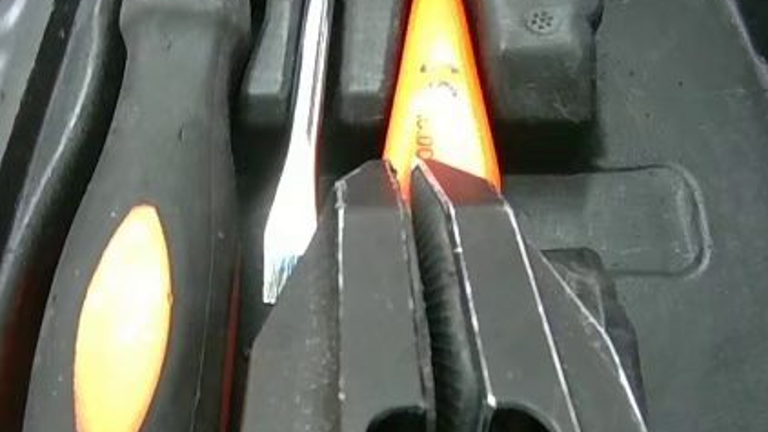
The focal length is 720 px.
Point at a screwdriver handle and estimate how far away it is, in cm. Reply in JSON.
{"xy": [131, 369], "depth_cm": 7.9}
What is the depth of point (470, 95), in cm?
10.5
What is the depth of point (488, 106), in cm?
11.1
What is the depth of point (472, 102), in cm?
10.5
